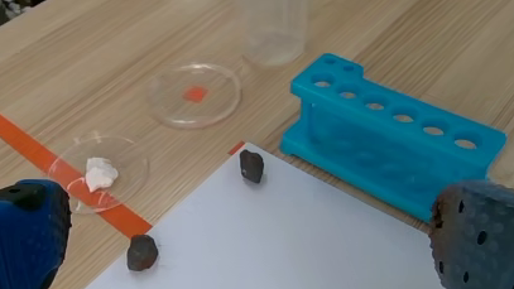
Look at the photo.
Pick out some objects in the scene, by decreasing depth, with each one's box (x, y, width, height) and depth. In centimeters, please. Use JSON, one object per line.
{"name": "clear petri dish", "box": [148, 63, 93, 66], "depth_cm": 49.4}
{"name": "clear petri dish", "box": [48, 134, 101, 79], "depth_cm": 44.7}
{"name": "white chunk", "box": [85, 158, 34, 34], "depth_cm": 42.5}
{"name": "dark gray stone", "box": [240, 149, 24, 35], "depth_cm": 40.4}
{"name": "blue test tube rack", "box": [280, 54, 226, 167], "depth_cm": 36.1}
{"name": "dark gray stone", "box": [126, 235, 33, 36], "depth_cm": 36.0}

